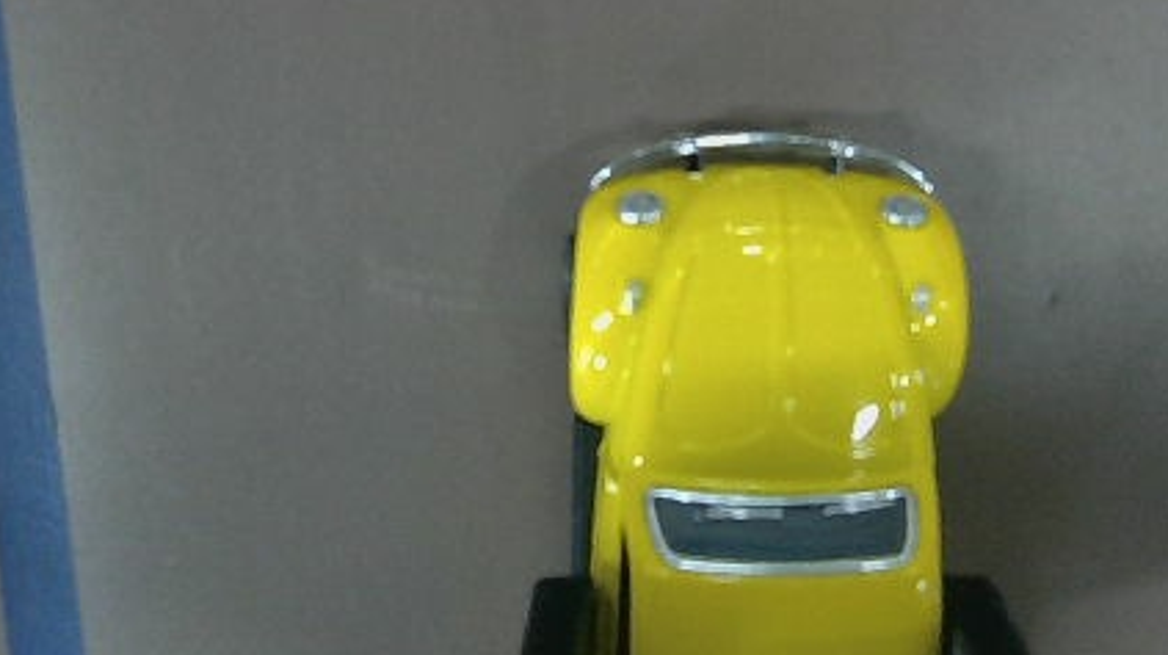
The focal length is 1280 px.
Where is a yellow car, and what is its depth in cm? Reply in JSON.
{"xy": [769, 313], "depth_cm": 14.4}
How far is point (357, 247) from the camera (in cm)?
16.7
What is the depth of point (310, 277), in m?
0.17
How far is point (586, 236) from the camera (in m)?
0.15
